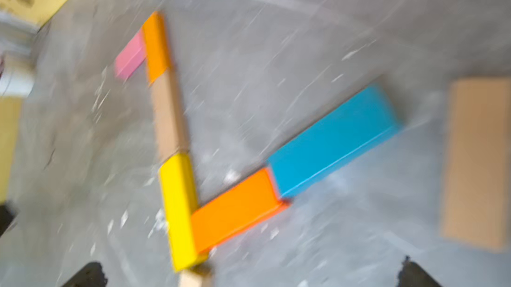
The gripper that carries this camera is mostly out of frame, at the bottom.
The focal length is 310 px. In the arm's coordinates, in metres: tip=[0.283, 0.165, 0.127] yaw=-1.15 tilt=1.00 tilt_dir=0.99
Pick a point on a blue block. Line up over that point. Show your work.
Blue block: pixel (334, 139)
Spot straight below the gripper: (380, 250)
Error right in the image: about -0.015 m
Error up in the image: about 0.062 m
Image right, in the arm's axes = (cos(yaw), sin(yaw)) = (cos(-1.15), sin(-1.15)) = (0.408, -0.913)
Image up, in the arm's axes = (-sin(yaw), cos(yaw)) = (0.913, 0.408)
Move = error right * image right + error up * image up = -0.015 * (0.408, -0.913) + 0.062 * (0.913, 0.408) = (0.050, 0.039) m
New position = tip + move = (0.283, 0.165) + (0.050, 0.039) = (0.333, 0.204) m
Distance to move = sqrt(0.050^2 + 0.039^2) = 0.063 m
Already lined up (within 0.02 m)? 0.063 >= 0.02, so no
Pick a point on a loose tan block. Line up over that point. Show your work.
Loose tan block: pixel (479, 165)
Spot straight below the gripper: (380, 250)
Error right in the image: about 0.056 m
Error up in the image: about 0.040 m
Image right, in the arm's axes = (cos(yaw), sin(yaw)) = (cos(-1.15), sin(-1.15)) = (0.408, -0.913)
Image up, in the arm's axes = (-sin(yaw), cos(yaw)) = (0.913, 0.408)
Move = error right * image right + error up * image up = 0.056 * (0.408, -0.913) + 0.040 * (0.913, 0.408) = (0.059, -0.035) m
New position = tip + move = (0.283, 0.165) + (0.059, -0.035) = (0.342, 0.130) m
Distance to move = sqrt(0.059^2 + (-0.035)^2) = 0.069 m
Already lined up (within 0.02 m)? 0.069 >= 0.02, so no
